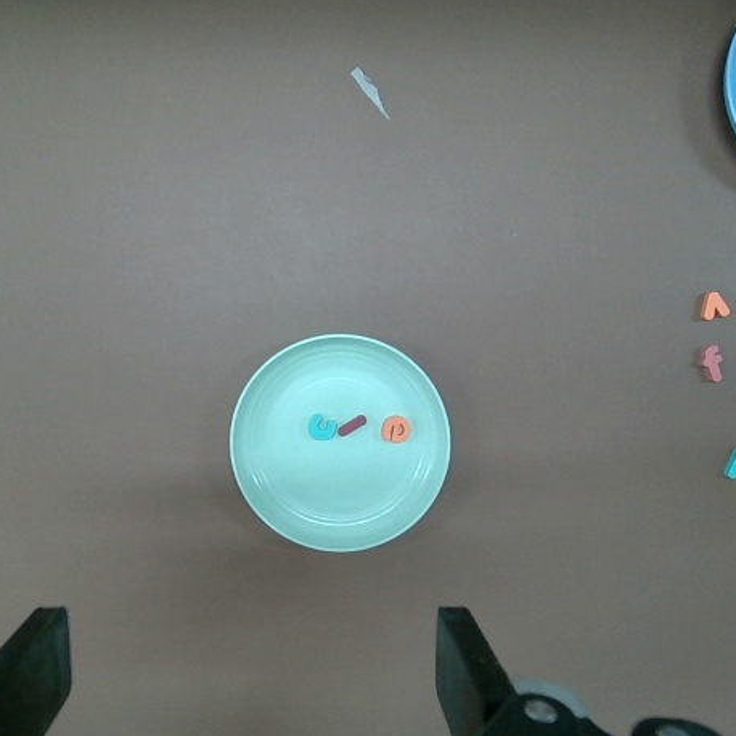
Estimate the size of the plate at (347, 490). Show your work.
Actual size ≈ 19.5 cm
Edge pixels: (230, 442), (449, 442)
Size in the image = 449 - 230 = 219 px
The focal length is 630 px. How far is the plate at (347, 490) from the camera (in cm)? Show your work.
Depth = focal length * actual size / size in the image = 630 * 19.5 / 219 = 56.1 cm
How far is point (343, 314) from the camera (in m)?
0.575
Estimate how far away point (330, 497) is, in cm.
58.0
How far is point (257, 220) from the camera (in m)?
0.571
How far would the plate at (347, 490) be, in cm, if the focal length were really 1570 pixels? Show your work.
Depth = focal length * actual size / size in the image = 1570 * 19.5 / 219 = 139.8 cm
